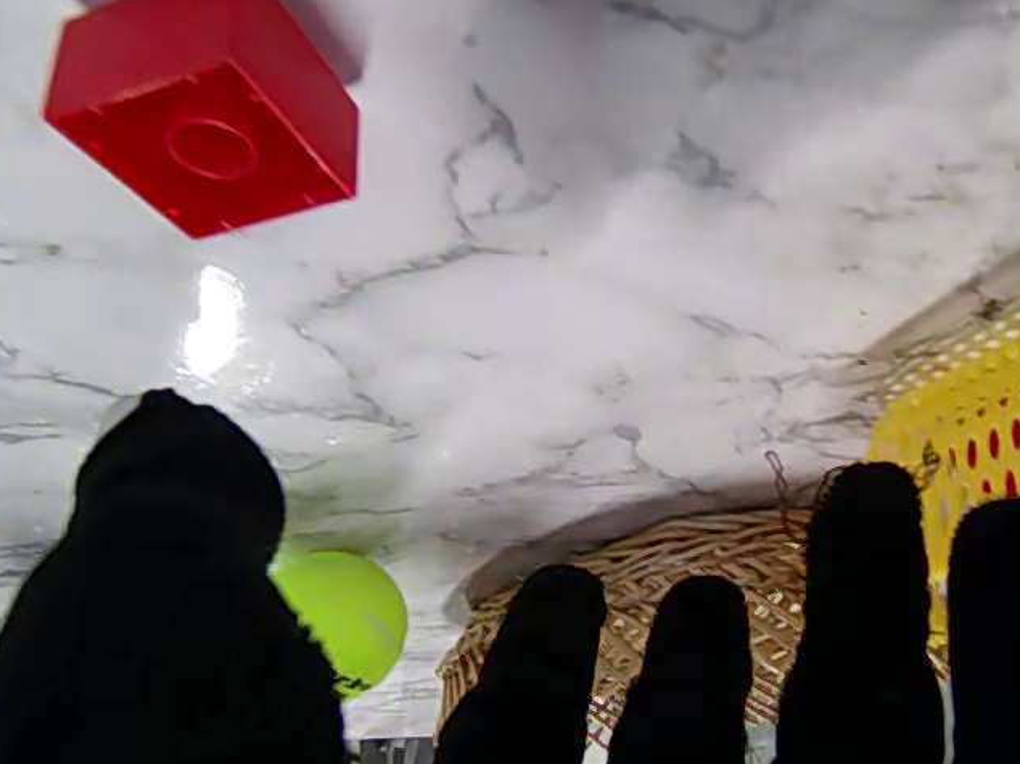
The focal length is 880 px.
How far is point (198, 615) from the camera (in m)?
0.066
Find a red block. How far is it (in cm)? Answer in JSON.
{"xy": [197, 95], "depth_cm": 12.9}
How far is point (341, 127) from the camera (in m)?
0.145
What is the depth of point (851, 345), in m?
0.255
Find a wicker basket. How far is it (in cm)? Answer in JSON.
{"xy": [740, 546], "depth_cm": 36.3}
